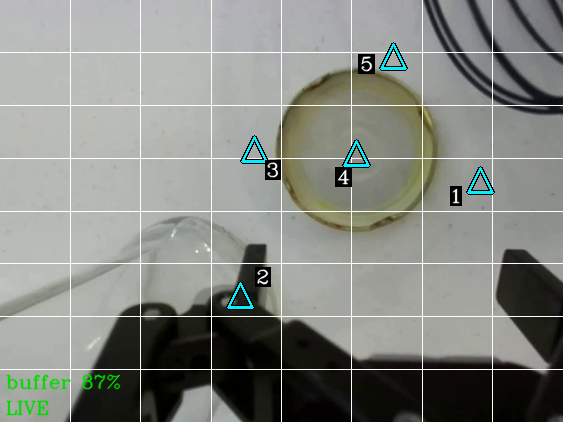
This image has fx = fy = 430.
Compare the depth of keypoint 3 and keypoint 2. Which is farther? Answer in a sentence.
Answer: My answer is keypoint 3.
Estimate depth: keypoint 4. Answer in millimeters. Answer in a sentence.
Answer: That's 183 mm.
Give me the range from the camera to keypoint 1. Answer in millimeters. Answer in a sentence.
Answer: That's 169 mm.
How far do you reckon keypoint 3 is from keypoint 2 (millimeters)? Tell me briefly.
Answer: Somewhere around 96 mm.
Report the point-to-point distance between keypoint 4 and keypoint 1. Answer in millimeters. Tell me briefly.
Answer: About 51 mm, straight-line.
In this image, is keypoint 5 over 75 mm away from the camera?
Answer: yep
